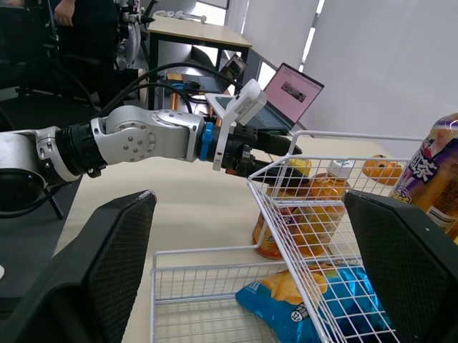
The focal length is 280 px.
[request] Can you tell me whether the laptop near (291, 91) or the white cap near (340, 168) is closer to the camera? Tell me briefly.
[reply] I'd say the white cap.
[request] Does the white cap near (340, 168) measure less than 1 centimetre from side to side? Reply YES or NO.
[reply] NO.
